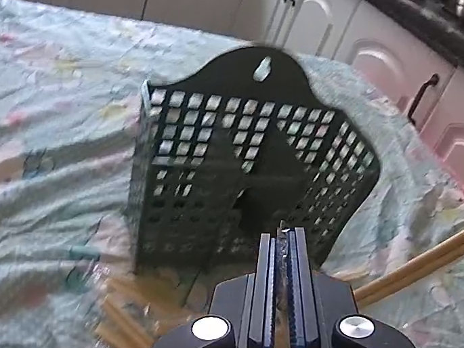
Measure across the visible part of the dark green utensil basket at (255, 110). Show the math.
Real span ≈ 16.3 cm
Edges: (251, 45), (255, 252)
Apparent span = sqrt((255 - 251)^2 + (252 - 45)^2) = 207 px
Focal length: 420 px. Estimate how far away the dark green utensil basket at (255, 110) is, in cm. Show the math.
Depth = focal length * real span / apparent span = 420 * 16.3 / 207 = 33.1 cm
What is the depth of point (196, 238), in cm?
29.8
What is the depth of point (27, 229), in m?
0.280
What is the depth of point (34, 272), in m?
0.248
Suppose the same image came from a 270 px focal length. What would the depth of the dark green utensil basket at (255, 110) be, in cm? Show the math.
Depth = focal length * real span / apparent span = 270 * 16.3 / 207 = 21.3 cm
